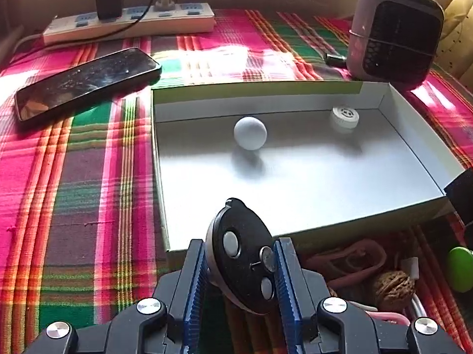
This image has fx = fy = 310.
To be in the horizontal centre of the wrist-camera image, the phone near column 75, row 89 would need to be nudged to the right.
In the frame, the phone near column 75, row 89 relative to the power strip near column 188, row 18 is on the left.
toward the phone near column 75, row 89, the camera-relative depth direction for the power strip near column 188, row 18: closer
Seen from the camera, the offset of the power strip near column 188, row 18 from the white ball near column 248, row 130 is 78 millimetres left, 183 millimetres up and 158 millimetres forward.
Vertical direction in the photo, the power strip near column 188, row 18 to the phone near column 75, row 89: down.
